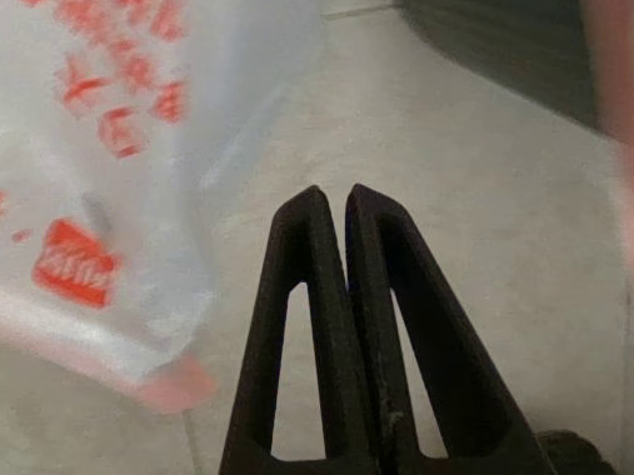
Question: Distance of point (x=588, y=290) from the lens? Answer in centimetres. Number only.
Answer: 53.9

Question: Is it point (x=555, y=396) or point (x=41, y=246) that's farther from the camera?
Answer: point (x=555, y=396)

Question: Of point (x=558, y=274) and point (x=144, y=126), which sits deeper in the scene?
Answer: point (x=558, y=274)

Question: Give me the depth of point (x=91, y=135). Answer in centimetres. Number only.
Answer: 33.5

